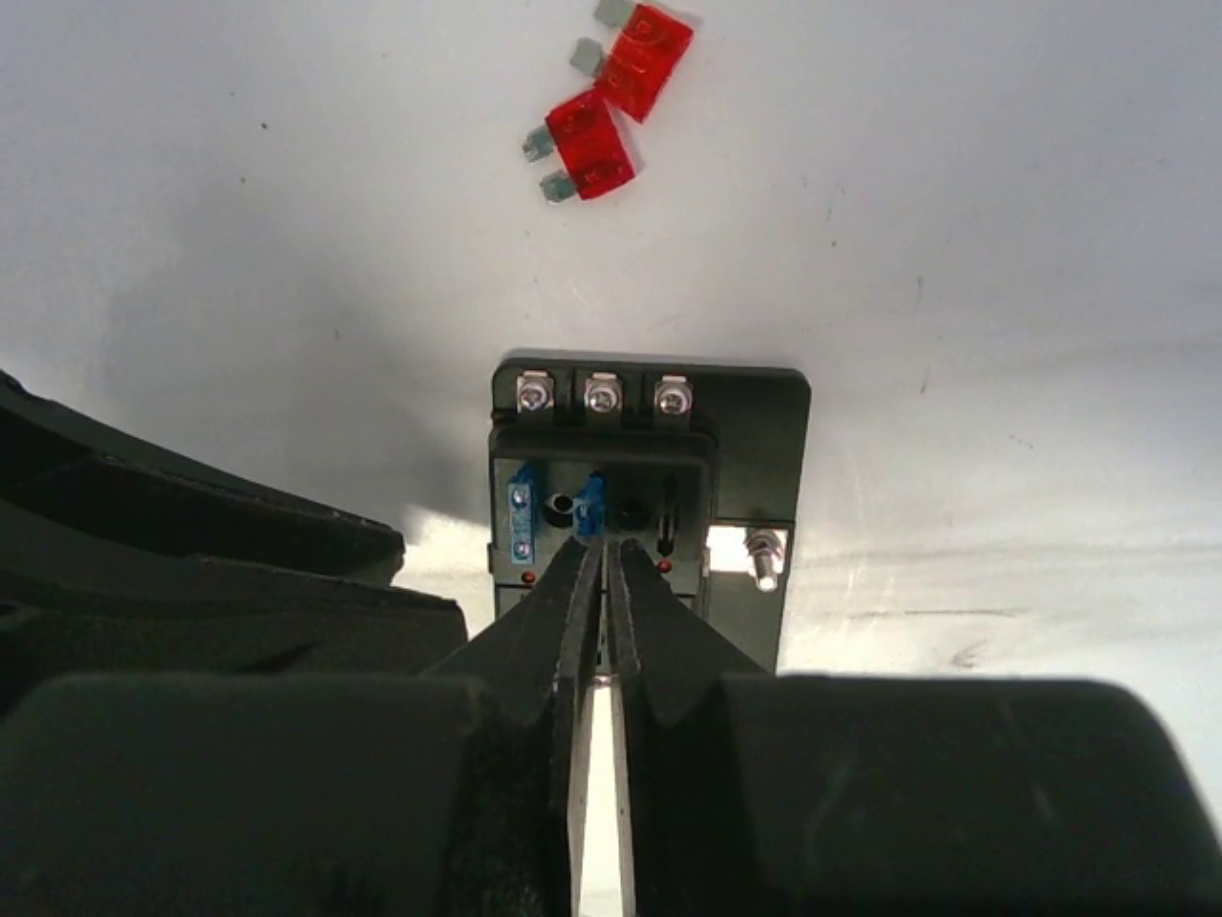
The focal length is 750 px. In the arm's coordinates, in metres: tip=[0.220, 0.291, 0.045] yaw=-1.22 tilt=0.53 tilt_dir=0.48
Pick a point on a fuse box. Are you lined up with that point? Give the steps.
Fuse box: at (736, 430)
Spot straight below the gripper: (593, 531)
Gap right in the picture ≈ 0.030 m
Gap up in the picture ≈ 0.018 m
Picture right, in the arm's axes = (cos(yaw), sin(yaw)) = (cos(-1.22), sin(-1.22)) = (0.344, -0.939)
Picture up, in the arm's axes = (-sin(yaw), cos(yaw)) = (0.939, 0.344)
Move = gap right · picture right + gap up · picture up = 0.030 · (0.344, -0.939) + 0.018 · (0.939, 0.344) = (0.027, -0.022) m
New position = tip + move = (0.220, 0.291) + (0.027, -0.022) = (0.247, 0.269) m
Distance to move = √(0.027² + (-0.022)²) = 0.035 m
Lined up (within 0.02 m)? 0.035 ≥ 0.02, so no
